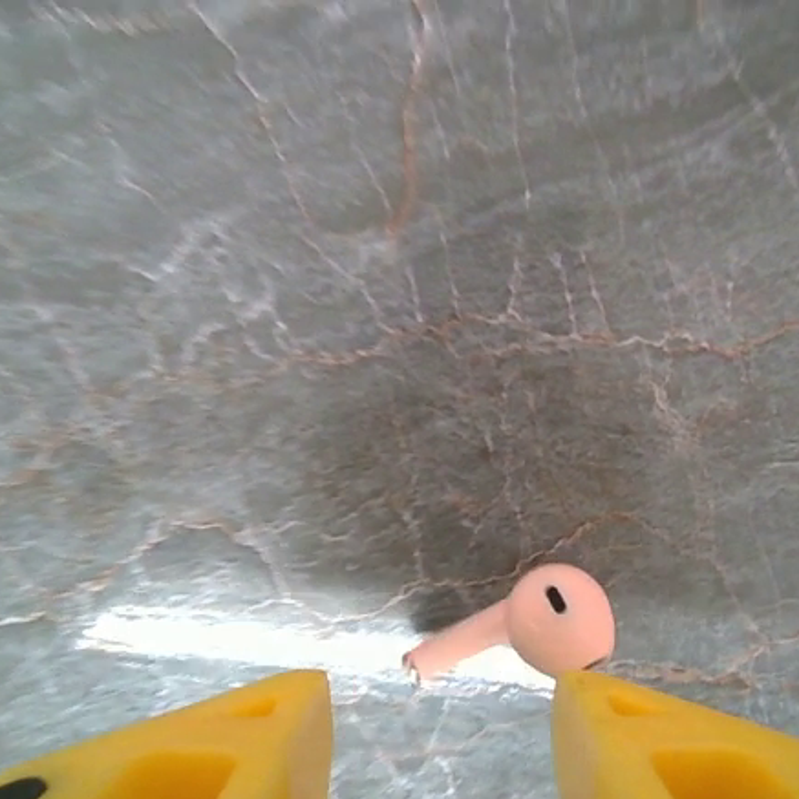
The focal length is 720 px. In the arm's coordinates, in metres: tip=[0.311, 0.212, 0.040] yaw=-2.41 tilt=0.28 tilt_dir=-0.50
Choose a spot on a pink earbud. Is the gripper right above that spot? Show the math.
Pink earbud: at (556, 620)
Going straight down, the gripper lands at: (455, 630)
Error right in the image ≈ 0.015 m
Error up in the image ≈ 0.006 m
Image right, in the arm's axes = (cos(yaw), sin(yaw)) = (cos(-2.41), sin(-2.41)) = (-0.744, -0.668)
Image up, in the arm's axes = (-sin(yaw), cos(yaw)) = (0.668, -0.744)
Move = error right × image right + error up × image up = 0.015 × (-0.744, -0.668) + 0.006 × (0.668, -0.744) = (-0.007, -0.014) m
New position = tip + move = (0.311, 0.212) + (-0.007, -0.014) = (0.304, 0.198) m
Distance to move = √((-0.007)² + (-0.014)²) = 0.016 m
Lined up (within 0.02 m)? 0.016 < 0.02, so yes
